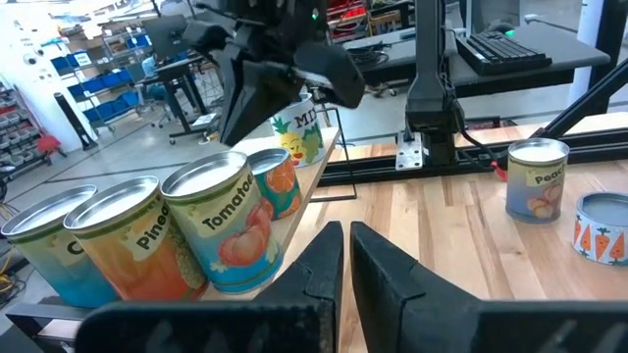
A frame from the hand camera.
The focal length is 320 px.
Camera-frame coordinates of the yellow fruit label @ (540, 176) (x forward, y left, z up), in centimetres?
(40.3, -28.6, 0.5)

